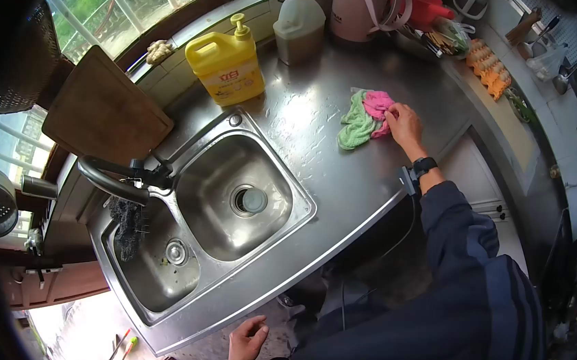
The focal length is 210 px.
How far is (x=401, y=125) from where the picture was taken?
420 millimetres

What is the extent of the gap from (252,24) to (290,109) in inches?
11.23

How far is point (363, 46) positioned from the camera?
2.088ft

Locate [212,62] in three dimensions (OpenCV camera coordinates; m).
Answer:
(-0.162, -0.242, 0.369)

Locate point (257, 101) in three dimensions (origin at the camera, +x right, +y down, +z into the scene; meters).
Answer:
(-0.089, -0.218, 0.557)

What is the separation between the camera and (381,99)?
0.49 meters

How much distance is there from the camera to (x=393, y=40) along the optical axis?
573 mm

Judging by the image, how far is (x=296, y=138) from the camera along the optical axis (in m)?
0.53

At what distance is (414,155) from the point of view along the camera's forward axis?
15.36 inches

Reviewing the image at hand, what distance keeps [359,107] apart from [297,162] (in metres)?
0.22

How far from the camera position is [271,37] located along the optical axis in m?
0.53

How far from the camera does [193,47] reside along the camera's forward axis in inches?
13.15

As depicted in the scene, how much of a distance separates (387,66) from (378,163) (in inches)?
18.20

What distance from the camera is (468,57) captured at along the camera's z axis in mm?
525

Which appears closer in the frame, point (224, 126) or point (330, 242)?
point (330, 242)

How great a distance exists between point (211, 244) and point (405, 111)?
25.81 inches

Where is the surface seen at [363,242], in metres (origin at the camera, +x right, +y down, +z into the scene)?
(0.392, 0.332, 1.033)

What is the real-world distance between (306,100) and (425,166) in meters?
0.35

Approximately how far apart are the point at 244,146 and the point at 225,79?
24.9 centimetres

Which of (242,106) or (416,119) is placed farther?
(242,106)
